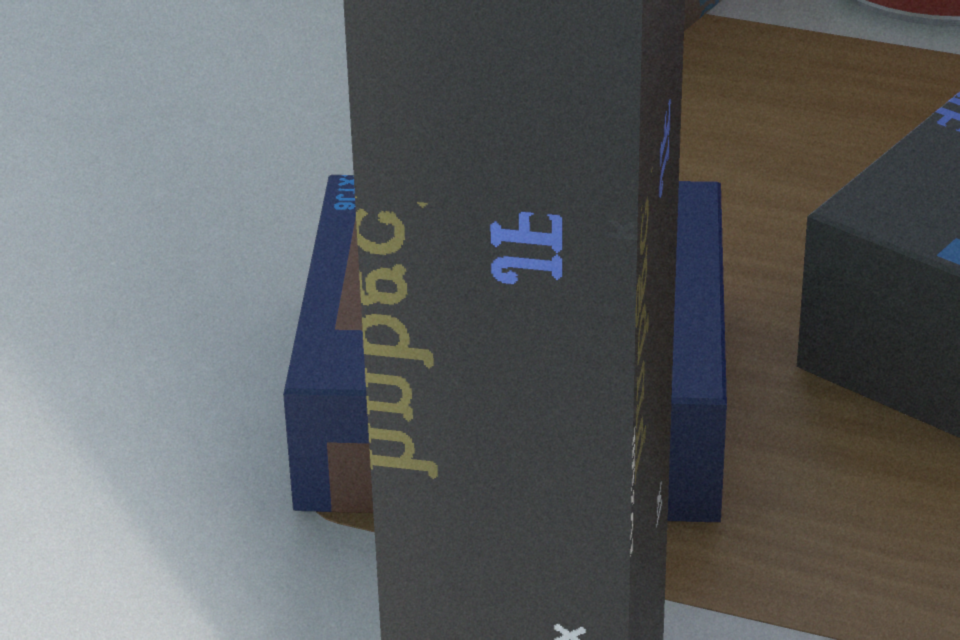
From where the picture was taken, the surface at (763, 80) is about 58.1 centimeters away.
The photo places the surface at (485, 323) at a depth of 32.2 centimeters.
The surface at (297, 447) appears at a camera distance of 44.9 centimeters.
The distance from the camera to the surface at (336, 239) is 48.0 centimeters.
Measured point to point, the surface at (297, 447) and the surface at (142, 154) are 13.4 centimeters apart.
